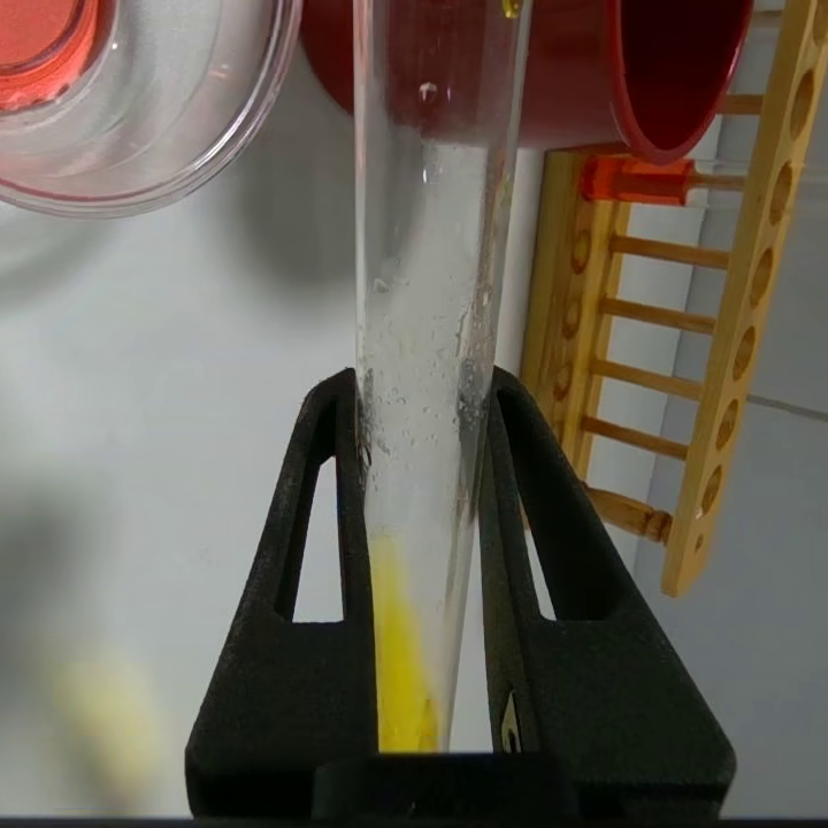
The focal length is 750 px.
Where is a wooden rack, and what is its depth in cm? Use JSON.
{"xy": [584, 243], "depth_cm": 32.5}
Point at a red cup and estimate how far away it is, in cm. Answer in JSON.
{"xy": [666, 76], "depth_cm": 19.1}
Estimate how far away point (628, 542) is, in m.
0.542
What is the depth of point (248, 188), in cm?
19.7
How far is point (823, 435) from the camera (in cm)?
45.7
